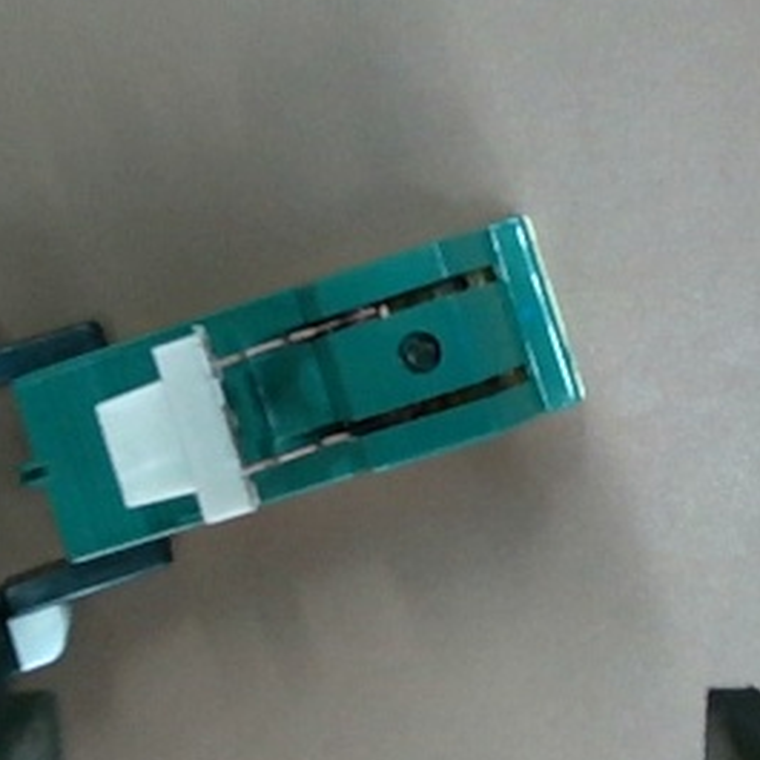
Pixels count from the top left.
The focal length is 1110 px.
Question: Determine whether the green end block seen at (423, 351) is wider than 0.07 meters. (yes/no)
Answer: no

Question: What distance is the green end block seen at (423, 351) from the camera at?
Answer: 0.228 meters

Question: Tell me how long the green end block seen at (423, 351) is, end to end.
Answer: 0.123 meters

